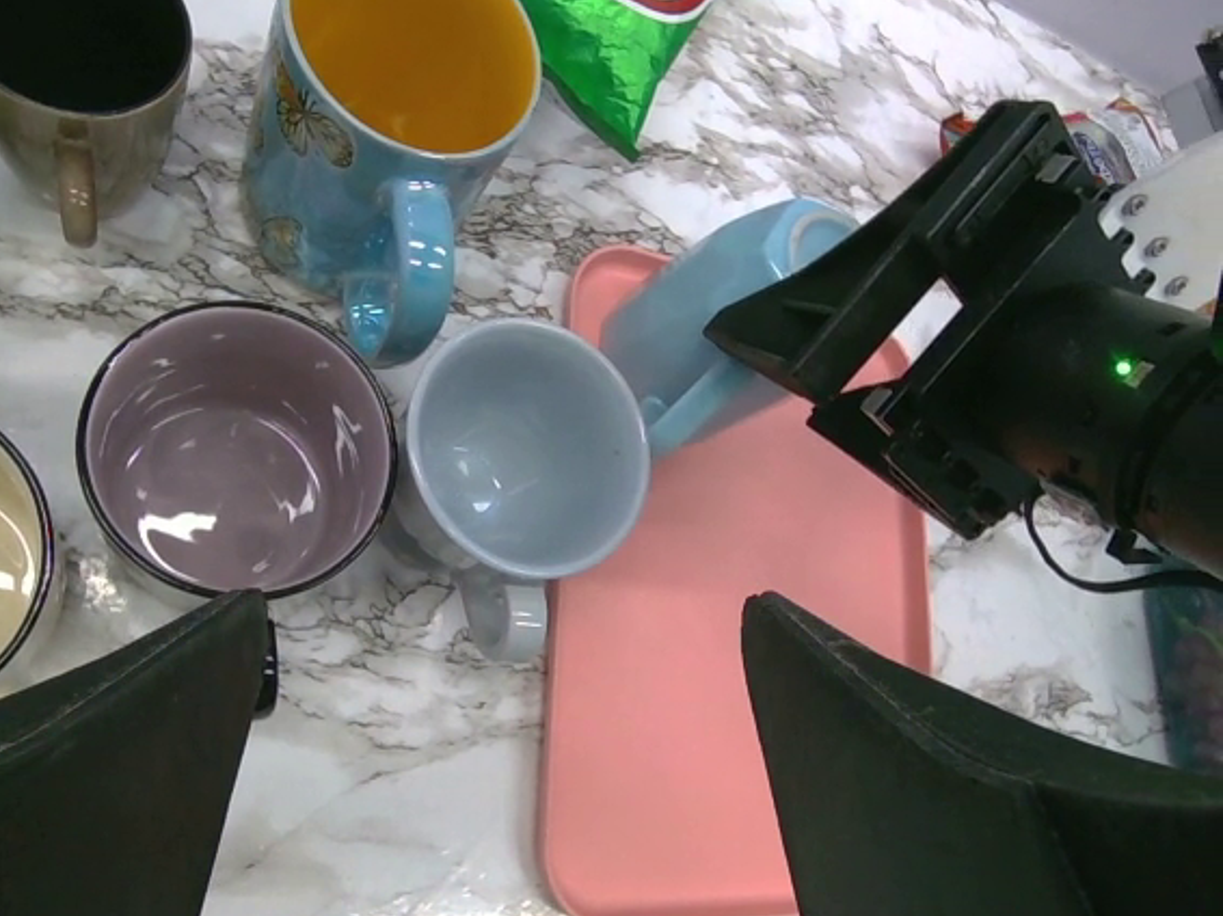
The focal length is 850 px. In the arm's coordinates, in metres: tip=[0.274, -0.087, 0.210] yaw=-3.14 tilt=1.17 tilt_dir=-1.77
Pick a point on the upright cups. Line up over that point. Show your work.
Upright cups: pixel (230, 441)
Going straight down, the gripper lands at: (302, 670)
Gap right in the picture ≈ -0.035 m
Gap up in the picture ≈ 0.083 m
Picture right, in the arm's axes = (cos(yaw), sin(yaw)) = (cos(-3.14), sin(-3.14)) = (-1.000, -0.002)
Picture up, in the arm's axes = (-sin(yaw), cos(yaw)) = (0.002, -1.000)
Move = gap right · picture right + gap up · picture up = -0.035 · (-1.000, -0.002) + 0.083 · (0.002, -1.000) = (0.035, -0.083) m
Goal = tip + move = (0.274, -0.087) + (0.035, -0.083) = (0.309, -0.170) m
Distance to move = √(0.035² + (-0.083)²) = 0.090 m
Lined up already (within 0.02 m)? 0.090 ≥ 0.02, so no
